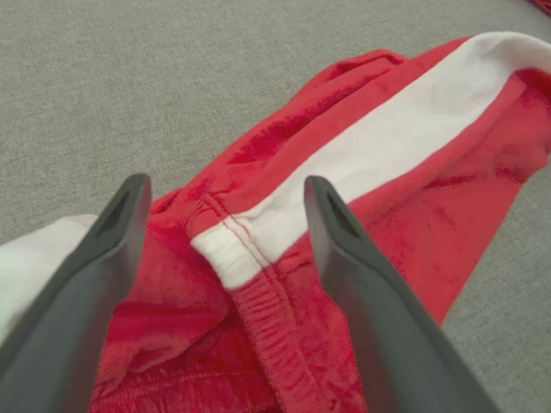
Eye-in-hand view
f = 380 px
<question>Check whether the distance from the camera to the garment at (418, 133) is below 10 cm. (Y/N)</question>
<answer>N</answer>
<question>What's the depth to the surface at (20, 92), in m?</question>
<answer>It's roughly 0.197 m from the lens.</answer>
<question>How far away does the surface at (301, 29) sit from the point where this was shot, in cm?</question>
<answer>It's 27.4 cm away.</answer>
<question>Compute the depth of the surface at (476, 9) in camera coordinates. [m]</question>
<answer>Close to 0.338 m.</answer>
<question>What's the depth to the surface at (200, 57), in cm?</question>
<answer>It's 23.9 cm away.</answer>
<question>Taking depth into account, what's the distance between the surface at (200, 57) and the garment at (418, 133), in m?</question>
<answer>Estimated: 0.140 m.</answer>
